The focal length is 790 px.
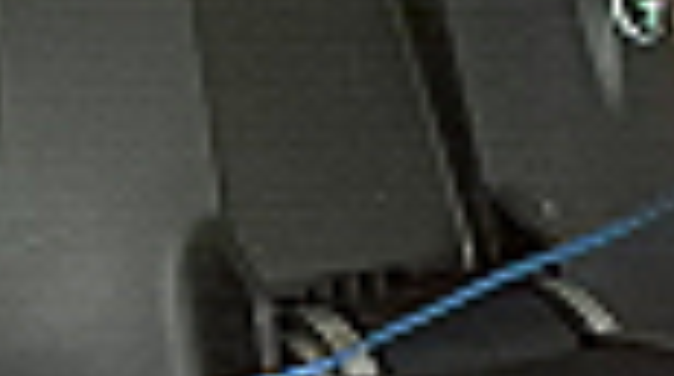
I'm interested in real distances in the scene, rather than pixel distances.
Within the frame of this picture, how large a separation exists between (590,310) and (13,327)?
0.312 metres

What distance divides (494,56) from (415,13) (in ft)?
0.210

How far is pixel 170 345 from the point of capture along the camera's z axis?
42.9 centimetres

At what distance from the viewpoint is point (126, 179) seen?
0.439 m

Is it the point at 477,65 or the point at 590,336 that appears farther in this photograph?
the point at 477,65

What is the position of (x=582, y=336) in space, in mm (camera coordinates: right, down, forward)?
(126, 77, 454)

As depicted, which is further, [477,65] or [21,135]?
[477,65]

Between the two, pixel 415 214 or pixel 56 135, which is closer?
pixel 56 135

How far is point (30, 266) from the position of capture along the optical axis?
1.340 feet

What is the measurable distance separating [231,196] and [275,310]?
0.104 metres

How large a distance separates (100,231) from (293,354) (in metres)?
0.124

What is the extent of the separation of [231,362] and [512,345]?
0.143 metres

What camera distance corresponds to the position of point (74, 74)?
0.436m

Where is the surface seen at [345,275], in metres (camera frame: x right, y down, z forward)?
(0.004, 0.055, 0.519)

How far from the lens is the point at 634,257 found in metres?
0.616

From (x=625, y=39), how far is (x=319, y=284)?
322mm

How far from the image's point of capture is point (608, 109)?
62.8 cm

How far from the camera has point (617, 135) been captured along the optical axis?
628mm

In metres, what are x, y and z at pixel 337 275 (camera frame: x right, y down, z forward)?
(-0.002, 0.055, 0.516)

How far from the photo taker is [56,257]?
415 mm

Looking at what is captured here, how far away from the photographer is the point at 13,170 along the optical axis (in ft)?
1.354
